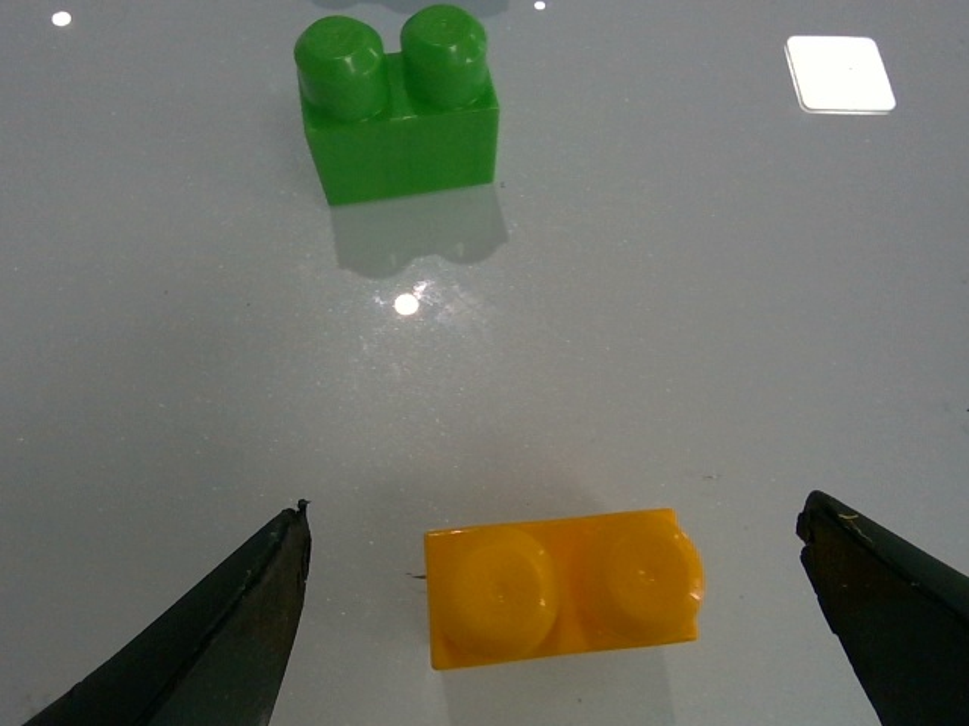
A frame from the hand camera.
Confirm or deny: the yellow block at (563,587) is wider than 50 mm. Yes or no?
No
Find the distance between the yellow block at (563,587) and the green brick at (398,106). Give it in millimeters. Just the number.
153
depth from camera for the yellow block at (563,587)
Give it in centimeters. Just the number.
13.4
